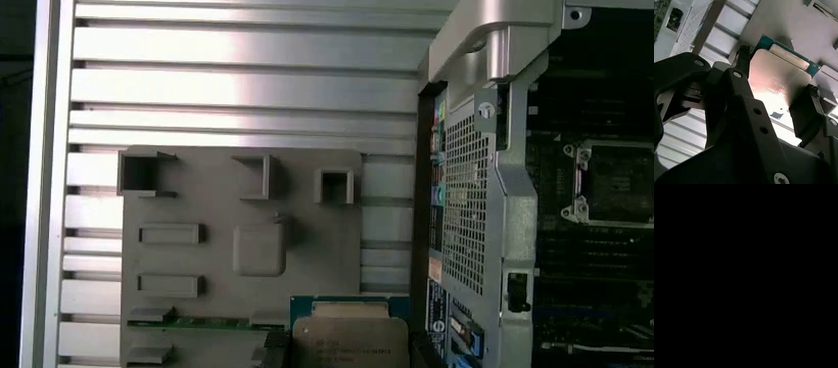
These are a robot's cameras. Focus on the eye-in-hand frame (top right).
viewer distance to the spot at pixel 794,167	3.0 in
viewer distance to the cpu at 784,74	5.5 in
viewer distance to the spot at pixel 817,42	13.8 in
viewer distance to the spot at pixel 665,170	2.6 in
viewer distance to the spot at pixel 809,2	12.0 in
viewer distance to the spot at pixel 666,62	3.8 in
